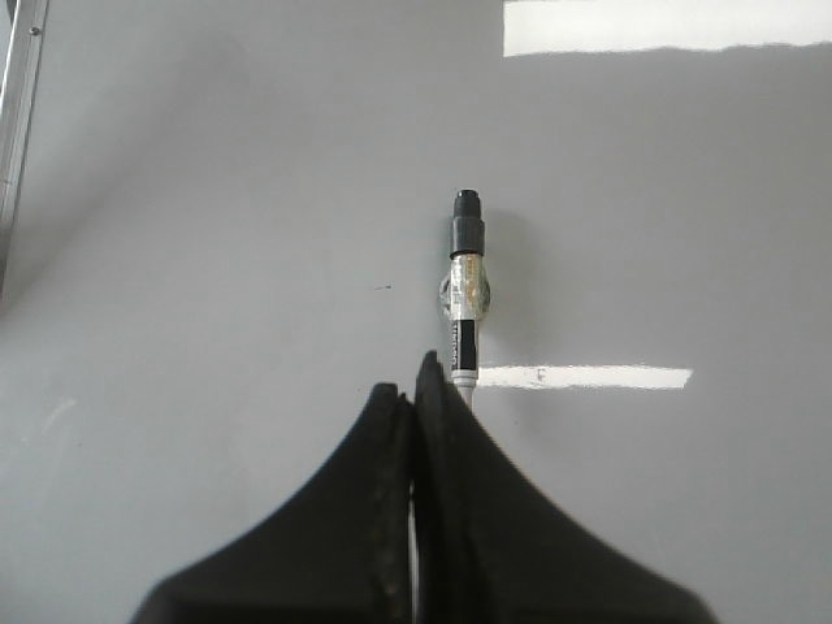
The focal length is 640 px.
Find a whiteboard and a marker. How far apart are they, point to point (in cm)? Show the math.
Whiteboard: pixel (235, 235), depth ≈ 39.7 cm
Marker: pixel (467, 289), depth ≈ 35.9 cm
Difference across the image ≈ 14.5 cm
Depth difference = 39.7 - 35.9 = 3.8 cm
Distance = √(difference across the image² + depth difference²) = √(14.5² + 3.8²) = 15.0 cm
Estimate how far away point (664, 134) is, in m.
0.405
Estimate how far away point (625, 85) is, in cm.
41.4
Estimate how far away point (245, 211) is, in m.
0.401
